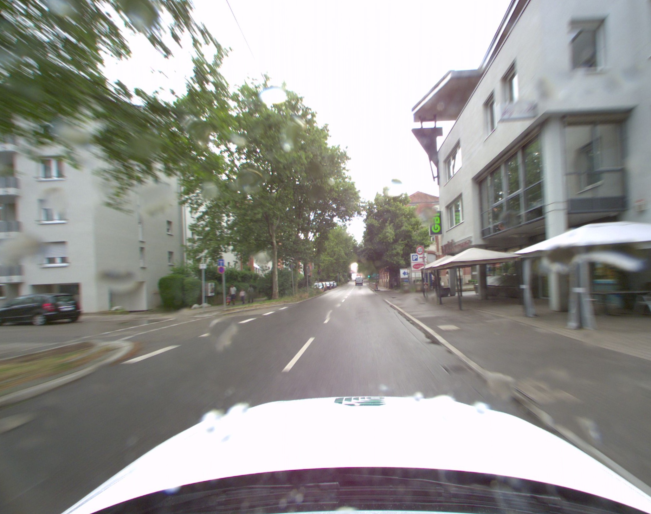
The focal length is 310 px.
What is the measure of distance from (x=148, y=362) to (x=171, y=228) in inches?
990

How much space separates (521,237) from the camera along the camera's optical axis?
15.9 m

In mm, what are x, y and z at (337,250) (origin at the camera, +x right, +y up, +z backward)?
(3151, 1483, -76028)

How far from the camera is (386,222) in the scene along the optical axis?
4193cm

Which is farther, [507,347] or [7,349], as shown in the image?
[7,349]

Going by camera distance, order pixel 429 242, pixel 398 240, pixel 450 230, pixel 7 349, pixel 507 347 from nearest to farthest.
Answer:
pixel 507 347
pixel 7 349
pixel 450 230
pixel 429 242
pixel 398 240

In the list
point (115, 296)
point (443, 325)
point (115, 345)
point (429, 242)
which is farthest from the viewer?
point (429, 242)

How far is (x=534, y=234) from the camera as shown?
15.4 m

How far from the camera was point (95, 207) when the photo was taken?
21199 mm

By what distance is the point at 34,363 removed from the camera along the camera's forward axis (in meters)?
5.80

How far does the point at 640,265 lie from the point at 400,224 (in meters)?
30.1

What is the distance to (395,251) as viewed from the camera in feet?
120

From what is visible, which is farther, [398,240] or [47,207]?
[398,240]

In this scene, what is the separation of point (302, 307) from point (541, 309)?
477 inches

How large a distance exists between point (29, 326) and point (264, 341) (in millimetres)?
15246

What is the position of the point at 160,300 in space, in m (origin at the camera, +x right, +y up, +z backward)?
(-12.10, -3.23, -24.07)

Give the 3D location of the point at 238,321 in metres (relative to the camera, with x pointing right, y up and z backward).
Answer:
(-3.37, -2.53, -12.40)

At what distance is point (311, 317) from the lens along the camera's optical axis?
42.6 feet

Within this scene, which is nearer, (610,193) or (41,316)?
(610,193)

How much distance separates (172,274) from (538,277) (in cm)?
2600

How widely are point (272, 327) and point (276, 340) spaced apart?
8.42 ft

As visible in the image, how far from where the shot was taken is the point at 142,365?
597cm

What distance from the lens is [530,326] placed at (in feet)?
25.1
